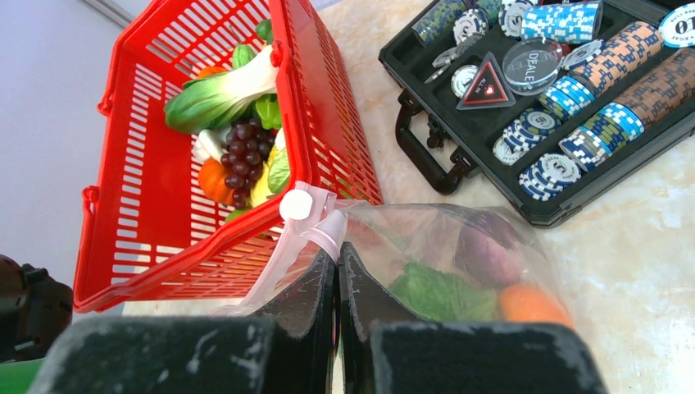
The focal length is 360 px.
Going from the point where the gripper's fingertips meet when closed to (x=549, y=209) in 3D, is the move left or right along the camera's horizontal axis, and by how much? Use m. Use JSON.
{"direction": "right", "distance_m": 0.196}

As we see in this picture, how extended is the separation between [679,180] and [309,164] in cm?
34.7

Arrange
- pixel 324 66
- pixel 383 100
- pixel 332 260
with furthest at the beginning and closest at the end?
pixel 383 100, pixel 324 66, pixel 332 260

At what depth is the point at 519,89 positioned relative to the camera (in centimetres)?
38.0

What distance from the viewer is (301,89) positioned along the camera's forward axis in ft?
1.008

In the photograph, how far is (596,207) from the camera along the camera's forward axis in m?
0.357

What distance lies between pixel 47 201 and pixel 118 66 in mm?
352

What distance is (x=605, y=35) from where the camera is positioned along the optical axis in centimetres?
35.1

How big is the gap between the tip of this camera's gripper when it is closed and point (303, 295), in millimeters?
60

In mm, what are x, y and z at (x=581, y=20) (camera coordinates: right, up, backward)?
(234, 179, -350)

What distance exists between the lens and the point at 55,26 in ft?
2.363

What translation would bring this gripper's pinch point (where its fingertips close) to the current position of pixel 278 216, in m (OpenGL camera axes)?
(-0.047, 0.008, -0.111)

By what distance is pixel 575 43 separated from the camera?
1.193ft

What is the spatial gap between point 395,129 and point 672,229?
31.8 cm

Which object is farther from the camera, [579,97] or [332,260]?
[579,97]

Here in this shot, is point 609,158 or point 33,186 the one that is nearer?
point 609,158

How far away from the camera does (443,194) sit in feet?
1.445

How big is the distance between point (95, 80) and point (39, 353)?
2.368 ft

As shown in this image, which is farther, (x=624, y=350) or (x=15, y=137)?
(x=15, y=137)

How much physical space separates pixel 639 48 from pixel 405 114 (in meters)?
0.249

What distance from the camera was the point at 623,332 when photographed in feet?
1.040

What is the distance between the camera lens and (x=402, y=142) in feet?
1.601

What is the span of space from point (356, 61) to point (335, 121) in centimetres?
27.5

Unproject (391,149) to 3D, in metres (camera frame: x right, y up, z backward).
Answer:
(0.063, 0.071, -0.512)

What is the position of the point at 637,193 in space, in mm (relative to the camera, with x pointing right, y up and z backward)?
(285, 6, -344)

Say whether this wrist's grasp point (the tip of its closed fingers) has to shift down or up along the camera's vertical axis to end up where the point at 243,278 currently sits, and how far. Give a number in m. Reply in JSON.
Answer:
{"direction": "down", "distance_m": 0.072}

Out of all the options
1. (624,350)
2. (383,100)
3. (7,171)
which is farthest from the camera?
(7,171)
